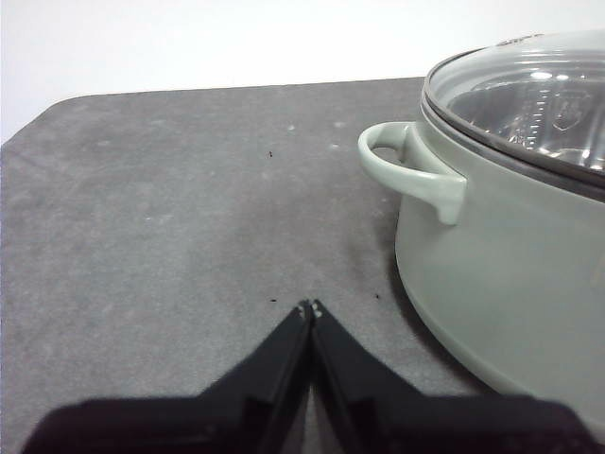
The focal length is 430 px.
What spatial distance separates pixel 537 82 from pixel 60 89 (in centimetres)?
71.5

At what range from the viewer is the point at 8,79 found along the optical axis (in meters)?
0.69

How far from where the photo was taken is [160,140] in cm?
54.6

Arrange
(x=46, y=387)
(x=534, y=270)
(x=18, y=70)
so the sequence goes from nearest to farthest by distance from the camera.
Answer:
(x=534, y=270)
(x=46, y=387)
(x=18, y=70)

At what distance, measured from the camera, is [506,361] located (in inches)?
7.87

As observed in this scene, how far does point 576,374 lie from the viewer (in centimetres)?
17.6

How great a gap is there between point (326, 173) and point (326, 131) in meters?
0.12

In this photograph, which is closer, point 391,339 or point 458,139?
point 458,139

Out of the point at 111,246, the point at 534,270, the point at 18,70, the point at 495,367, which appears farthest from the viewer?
the point at 18,70

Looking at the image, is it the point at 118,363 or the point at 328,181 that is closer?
the point at 118,363

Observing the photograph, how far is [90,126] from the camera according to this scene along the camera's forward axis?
0.60m

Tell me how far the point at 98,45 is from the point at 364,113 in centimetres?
43.7

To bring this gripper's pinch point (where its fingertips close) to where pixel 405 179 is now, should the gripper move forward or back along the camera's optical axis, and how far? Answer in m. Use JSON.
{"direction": "forward", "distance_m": 0.058}

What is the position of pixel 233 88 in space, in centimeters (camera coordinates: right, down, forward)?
(-12.8, -23.5, 72.6)

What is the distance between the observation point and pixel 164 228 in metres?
0.38

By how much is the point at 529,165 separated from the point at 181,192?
0.34 meters

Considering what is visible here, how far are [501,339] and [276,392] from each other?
0.501 ft

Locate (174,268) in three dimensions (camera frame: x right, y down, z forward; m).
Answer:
(-0.105, 0.032, 0.334)

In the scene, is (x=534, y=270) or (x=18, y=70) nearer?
(x=534, y=270)

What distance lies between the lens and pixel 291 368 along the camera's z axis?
0.299ft

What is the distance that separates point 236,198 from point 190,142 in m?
0.16

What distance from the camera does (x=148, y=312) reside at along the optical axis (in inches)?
11.62

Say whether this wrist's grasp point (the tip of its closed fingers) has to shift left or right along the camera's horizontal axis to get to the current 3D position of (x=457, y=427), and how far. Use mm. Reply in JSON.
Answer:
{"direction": "right", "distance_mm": 18}

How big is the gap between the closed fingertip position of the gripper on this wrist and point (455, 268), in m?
0.10

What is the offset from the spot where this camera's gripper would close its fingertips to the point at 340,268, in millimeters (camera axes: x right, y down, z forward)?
(24, 4, 195)

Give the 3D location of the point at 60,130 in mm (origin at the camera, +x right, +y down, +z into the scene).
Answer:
(-338, -131, 587)

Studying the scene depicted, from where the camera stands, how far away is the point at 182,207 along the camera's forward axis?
40.9 cm
